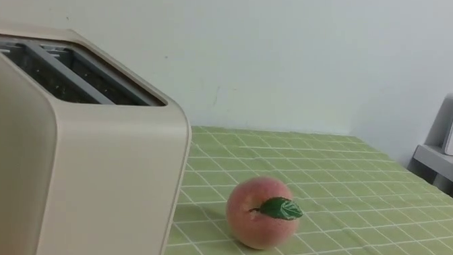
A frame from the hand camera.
Can you estimate how wide the peach actually is?
=> Around 72 millimeters, I'd say.
